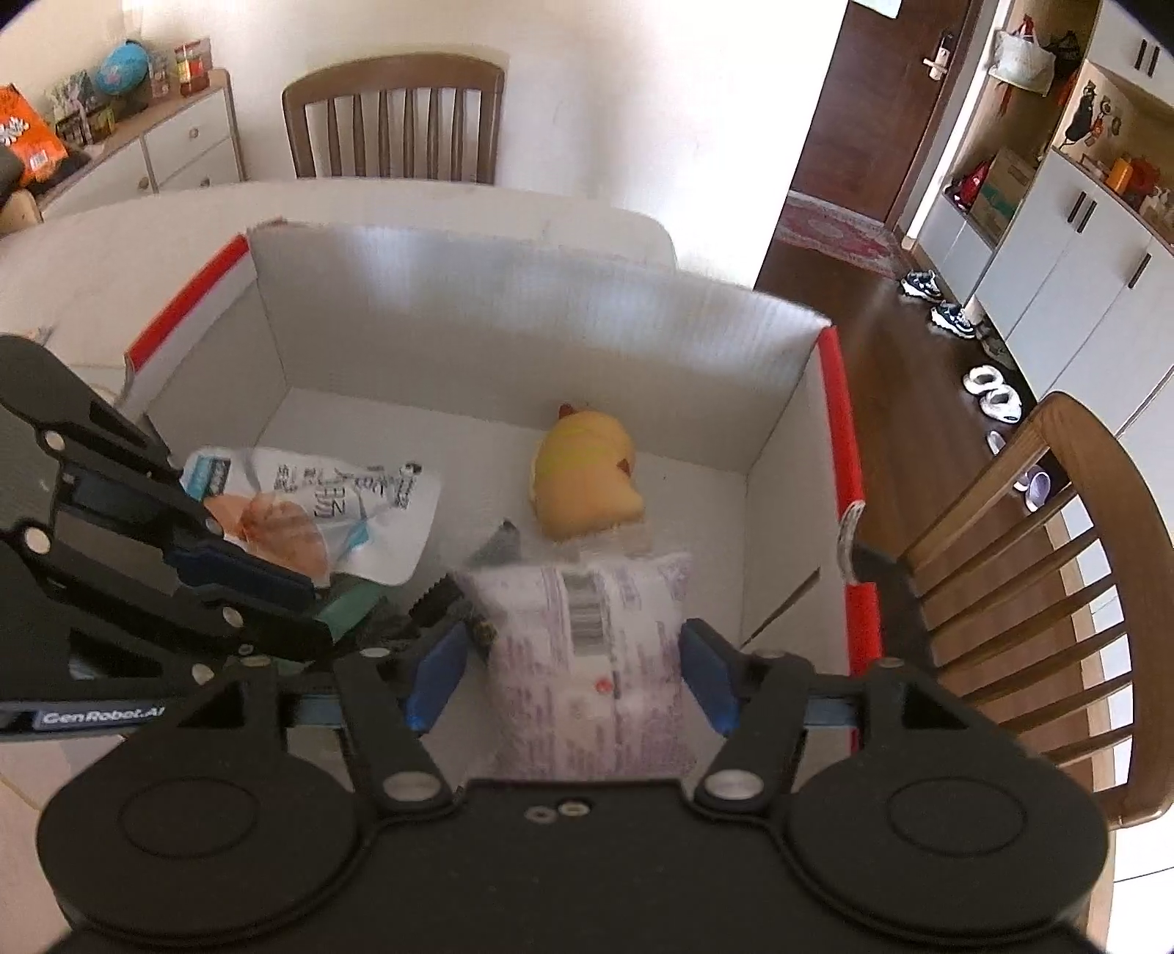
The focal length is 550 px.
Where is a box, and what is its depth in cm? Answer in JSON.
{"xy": [442, 349], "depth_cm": 25.3}
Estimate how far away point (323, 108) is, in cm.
80.0
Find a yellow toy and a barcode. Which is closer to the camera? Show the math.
Yellow toy: pixel (580, 481), depth ≈ 21.8 cm
Barcode: pixel (585, 607), depth ≈ 13.3 cm
Comparison: 13.3 < 21.8
Closer: barcode
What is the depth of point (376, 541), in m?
0.193
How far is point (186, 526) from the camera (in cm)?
13.6
